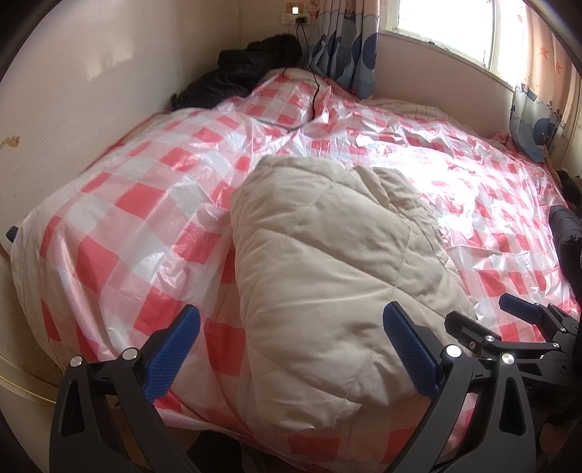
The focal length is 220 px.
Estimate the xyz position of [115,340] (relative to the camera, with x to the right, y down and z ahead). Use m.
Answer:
(-0.191, 0.105, 0.170)

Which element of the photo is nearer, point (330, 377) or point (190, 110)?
point (330, 377)

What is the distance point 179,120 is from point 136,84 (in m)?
0.32

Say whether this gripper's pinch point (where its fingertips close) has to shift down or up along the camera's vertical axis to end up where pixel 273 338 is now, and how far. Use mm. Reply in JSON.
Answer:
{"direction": "down", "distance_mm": 32}

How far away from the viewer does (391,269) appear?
18.0 cm

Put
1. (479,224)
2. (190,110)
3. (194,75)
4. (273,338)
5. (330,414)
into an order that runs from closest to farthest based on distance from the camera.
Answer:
(330,414), (273,338), (479,224), (190,110), (194,75)

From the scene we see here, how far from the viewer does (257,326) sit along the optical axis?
16.0 cm

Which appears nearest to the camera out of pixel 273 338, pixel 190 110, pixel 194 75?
pixel 273 338

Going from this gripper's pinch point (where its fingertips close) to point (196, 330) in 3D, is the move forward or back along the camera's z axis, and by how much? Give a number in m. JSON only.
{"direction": "back", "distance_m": 0.029}

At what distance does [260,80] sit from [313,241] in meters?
0.82

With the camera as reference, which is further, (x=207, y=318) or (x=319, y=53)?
(x=319, y=53)

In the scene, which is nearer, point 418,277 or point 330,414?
point 330,414

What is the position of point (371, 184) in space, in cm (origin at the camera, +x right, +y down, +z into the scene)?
(9.7, -7.2, 25.5)

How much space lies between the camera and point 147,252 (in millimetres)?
238

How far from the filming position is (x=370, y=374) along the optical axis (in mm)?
128

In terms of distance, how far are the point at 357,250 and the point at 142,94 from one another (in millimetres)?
804

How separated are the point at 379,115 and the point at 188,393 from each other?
97.0 cm

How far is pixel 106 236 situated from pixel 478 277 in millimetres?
553

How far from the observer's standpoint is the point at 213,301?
0.26 meters

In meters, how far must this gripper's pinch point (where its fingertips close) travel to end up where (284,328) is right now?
0.03

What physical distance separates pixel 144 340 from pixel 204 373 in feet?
0.26

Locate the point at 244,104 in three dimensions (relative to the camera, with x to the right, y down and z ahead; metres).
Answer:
(-0.159, -0.475, 0.650)

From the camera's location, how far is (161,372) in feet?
0.22

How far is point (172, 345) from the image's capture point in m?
0.08

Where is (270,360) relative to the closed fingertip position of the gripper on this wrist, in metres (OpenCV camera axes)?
(-0.014, 0.047, 0.012)

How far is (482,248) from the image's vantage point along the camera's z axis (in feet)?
1.12

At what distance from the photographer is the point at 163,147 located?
13.04 inches
